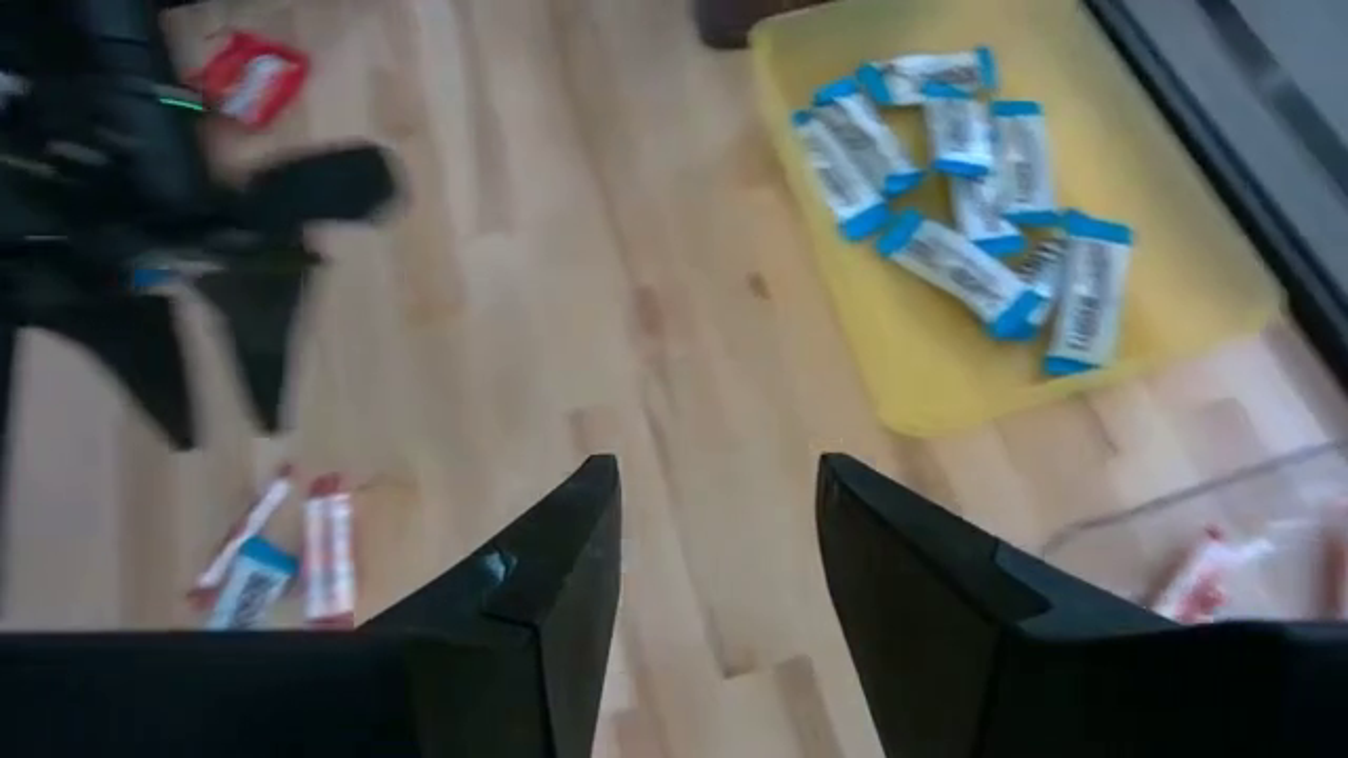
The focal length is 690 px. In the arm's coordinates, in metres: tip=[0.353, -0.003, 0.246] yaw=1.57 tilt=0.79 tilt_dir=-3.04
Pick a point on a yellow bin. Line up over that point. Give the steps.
Yellow bin: pixel (1165, 295)
Where the gripper would land: (744, 624)
Error right in the image: about 0.242 m
Error up in the image: about 0.169 m
Image right, in the arm's axes = (cos(yaw), sin(yaw)) = (cos(1.57), sin(1.57)) = (0.001, 1.000)
Image up, in the arm's axes = (-sin(yaw), cos(yaw)) = (-1.000, 0.001)
Move = error right * image right + error up * image up = 0.242 * (0.001, 1.000) + 0.169 * (-1.000, 0.001) = (-0.169, 0.242) m
Target = tip + move = (0.353, -0.003) + (-0.169, 0.242) = (0.184, 0.239) m
Distance to move = sqrt((-0.169)^2 + 0.242^2) = 0.295 m
Lined up before moving (within 0.02 m)? 0.295 >= 0.02, so no
